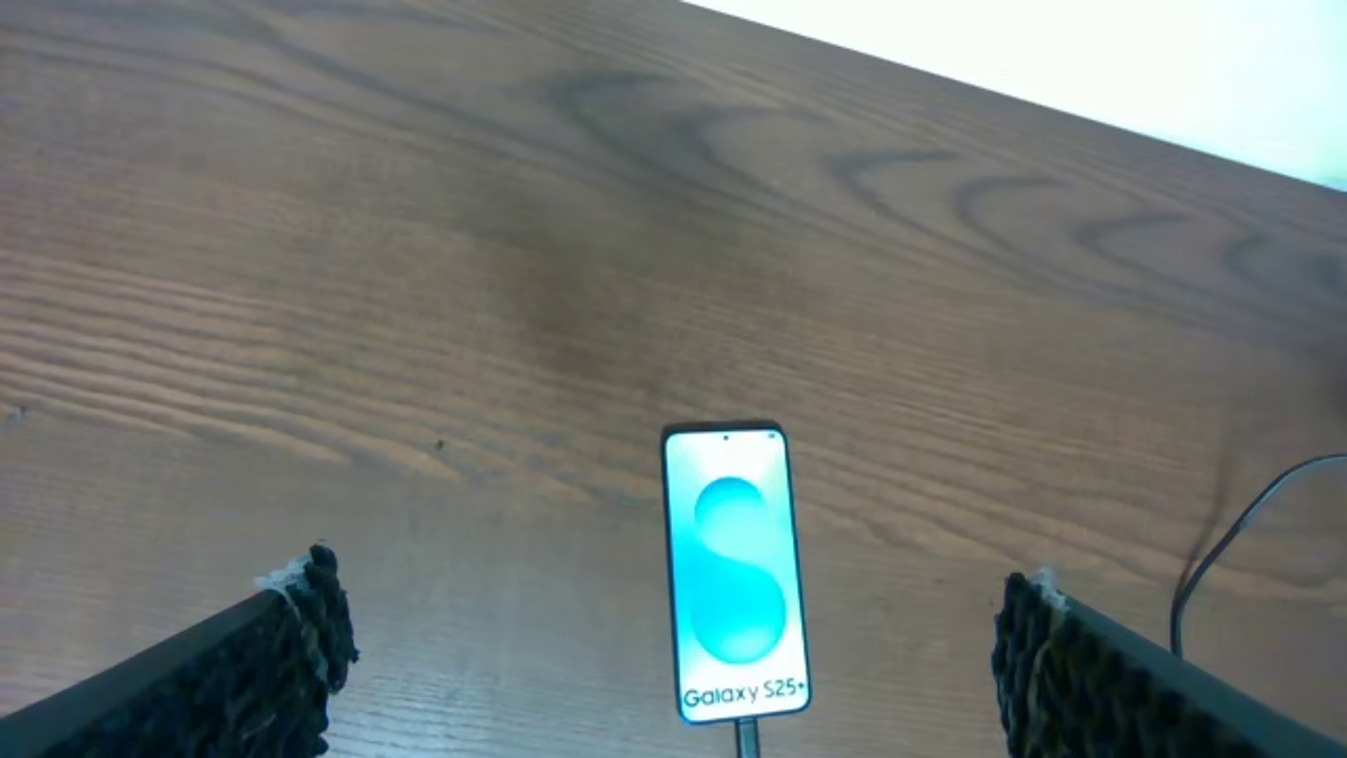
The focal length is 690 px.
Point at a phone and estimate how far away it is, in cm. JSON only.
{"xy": [737, 599], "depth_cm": 38.1}
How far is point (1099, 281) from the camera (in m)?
0.499
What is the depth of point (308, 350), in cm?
37.1
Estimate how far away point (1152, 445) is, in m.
0.474
